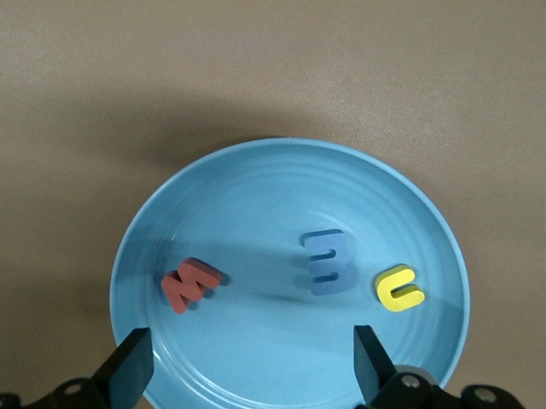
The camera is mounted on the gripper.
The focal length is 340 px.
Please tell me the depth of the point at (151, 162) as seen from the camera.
19.7 cm
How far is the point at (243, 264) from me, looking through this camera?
20.4 cm
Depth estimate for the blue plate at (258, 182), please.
19.1 cm
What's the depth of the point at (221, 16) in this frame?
17.9 cm
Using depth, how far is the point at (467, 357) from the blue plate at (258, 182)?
17.4 cm
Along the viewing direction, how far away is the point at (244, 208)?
19.7 cm
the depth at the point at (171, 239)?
19.8 cm
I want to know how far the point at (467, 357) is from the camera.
21.4 cm
